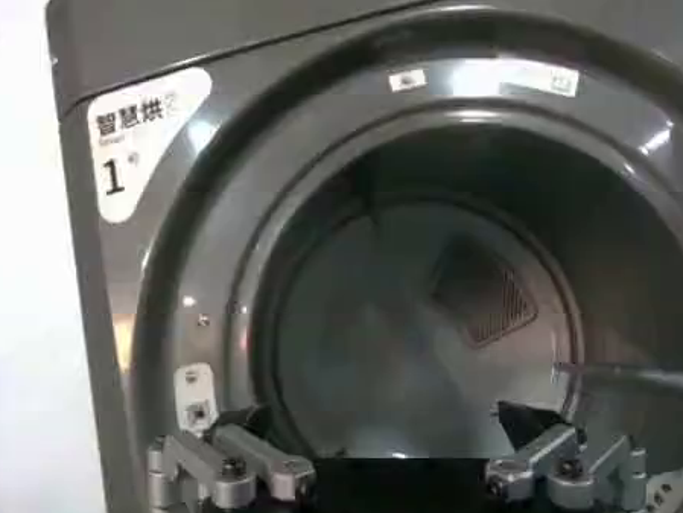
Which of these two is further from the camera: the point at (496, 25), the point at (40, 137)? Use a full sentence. Measured from the camera, the farther of the point at (496, 25) and the point at (40, 137) is the point at (40, 137).
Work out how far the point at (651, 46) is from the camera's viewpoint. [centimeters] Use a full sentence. The distance between the lens and the point at (651, 46) is 19.5 centimetres.
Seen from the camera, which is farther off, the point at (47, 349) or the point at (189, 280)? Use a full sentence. In terms of distance to the camera, between the point at (47, 349) and the point at (189, 280) the larger belongs to the point at (47, 349).
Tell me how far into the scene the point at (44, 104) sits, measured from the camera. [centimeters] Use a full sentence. The distance between the lens and the point at (44, 104) is 30.4 centimetres.
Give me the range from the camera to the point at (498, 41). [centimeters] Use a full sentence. Seen from the camera, the point at (498, 41) lies at a depth of 20.4 centimetres.
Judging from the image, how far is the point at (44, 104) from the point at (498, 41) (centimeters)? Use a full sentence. From the point at (44, 104) to the point at (498, 41) it is 26.1 centimetres.
